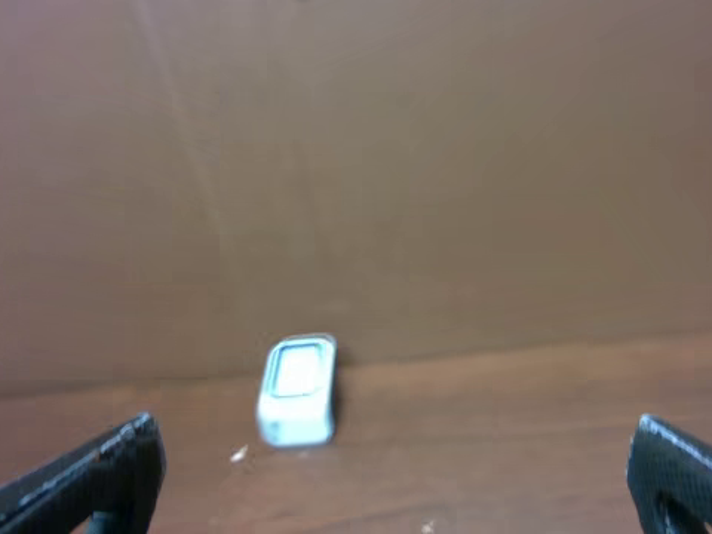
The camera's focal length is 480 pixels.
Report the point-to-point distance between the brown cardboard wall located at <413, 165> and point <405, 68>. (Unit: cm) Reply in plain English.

A string stretched from the brown cardboard wall located at <413, 165> to point <405, 68> would measure 11.7 centimeters.

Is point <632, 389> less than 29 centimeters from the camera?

No.

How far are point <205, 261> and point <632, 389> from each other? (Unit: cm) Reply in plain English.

Point <632, 389> lies at a distance from point <205, 261> of about 61.8 centimeters.

